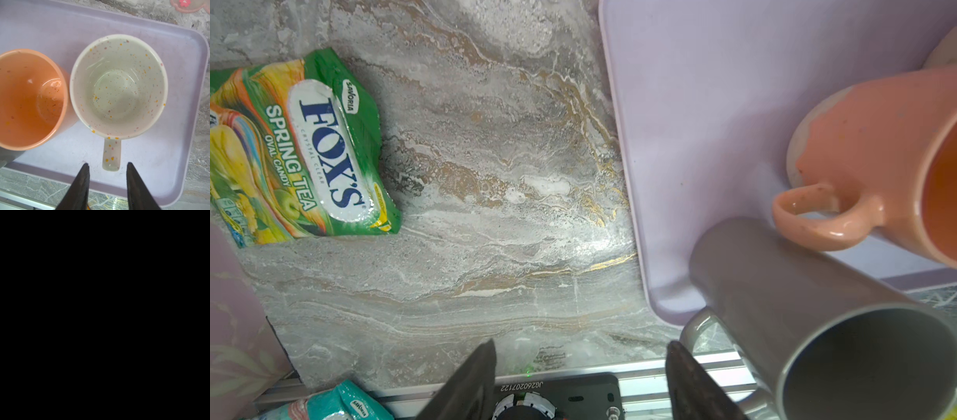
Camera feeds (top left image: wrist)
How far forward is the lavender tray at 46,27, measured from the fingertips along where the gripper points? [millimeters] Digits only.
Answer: 174
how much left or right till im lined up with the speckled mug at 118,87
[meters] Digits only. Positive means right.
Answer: 0.018
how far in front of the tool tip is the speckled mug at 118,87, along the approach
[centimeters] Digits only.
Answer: 12.4
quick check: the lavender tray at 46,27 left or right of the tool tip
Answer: left
